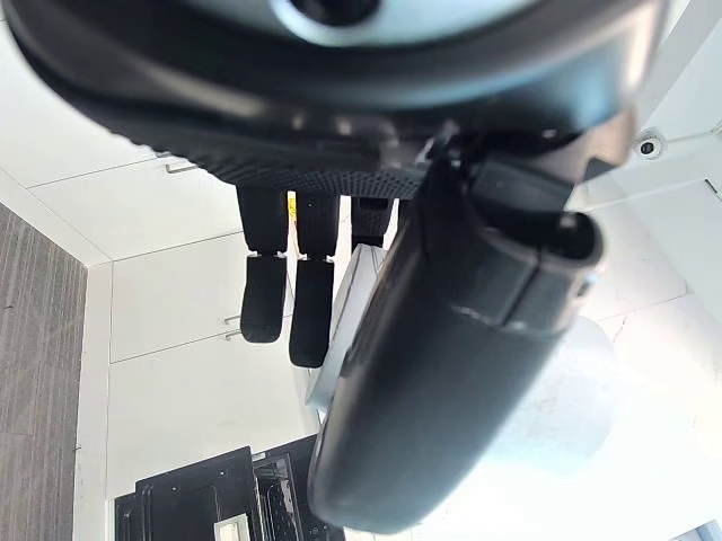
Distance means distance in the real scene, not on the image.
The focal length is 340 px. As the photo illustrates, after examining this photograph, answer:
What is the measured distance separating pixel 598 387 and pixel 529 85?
10.4cm

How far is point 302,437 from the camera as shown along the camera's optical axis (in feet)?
3.722

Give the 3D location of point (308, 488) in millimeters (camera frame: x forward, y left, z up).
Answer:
(100, 20, -60)

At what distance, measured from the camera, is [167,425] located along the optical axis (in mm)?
1195

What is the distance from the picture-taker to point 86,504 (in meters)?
1.030

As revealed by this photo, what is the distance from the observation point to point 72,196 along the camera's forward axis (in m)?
1.112

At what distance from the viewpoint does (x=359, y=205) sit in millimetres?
129

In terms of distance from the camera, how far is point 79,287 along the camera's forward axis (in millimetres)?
1291

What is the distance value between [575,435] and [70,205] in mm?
1520

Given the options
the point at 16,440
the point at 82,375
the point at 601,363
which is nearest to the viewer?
the point at 601,363

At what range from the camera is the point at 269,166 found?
0.070 metres

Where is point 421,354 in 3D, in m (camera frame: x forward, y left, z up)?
(0.062, -0.008, -0.013)

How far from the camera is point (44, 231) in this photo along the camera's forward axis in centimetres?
118.9

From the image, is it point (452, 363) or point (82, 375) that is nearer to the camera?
point (452, 363)

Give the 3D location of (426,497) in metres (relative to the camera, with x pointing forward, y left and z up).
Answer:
(0.080, -0.012, -0.051)

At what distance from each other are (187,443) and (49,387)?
0.443m

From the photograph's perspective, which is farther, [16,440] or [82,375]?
[82,375]

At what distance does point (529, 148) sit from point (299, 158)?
0.128 ft

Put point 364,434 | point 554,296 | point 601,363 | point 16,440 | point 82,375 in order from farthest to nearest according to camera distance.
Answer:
1. point 82,375
2. point 16,440
3. point 601,363
4. point 364,434
5. point 554,296

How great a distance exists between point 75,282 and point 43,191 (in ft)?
1.184

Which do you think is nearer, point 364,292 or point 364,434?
point 364,434

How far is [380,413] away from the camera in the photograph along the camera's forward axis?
71mm

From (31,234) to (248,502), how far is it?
1.151m
